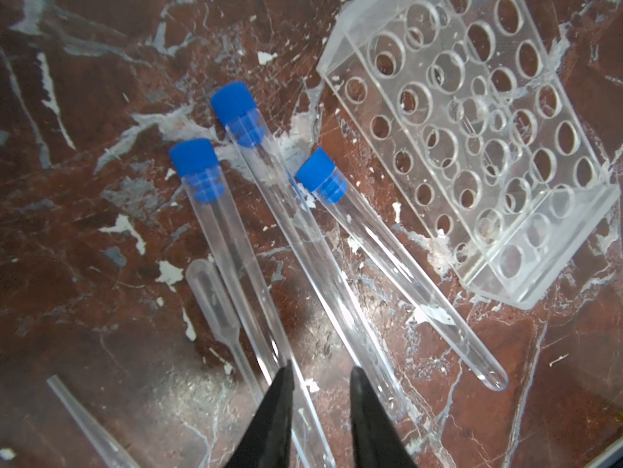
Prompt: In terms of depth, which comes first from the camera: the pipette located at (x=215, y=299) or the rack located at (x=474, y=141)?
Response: the pipette

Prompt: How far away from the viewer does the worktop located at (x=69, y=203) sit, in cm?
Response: 10.2 cm

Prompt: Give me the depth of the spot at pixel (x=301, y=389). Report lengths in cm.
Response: 12.8 cm

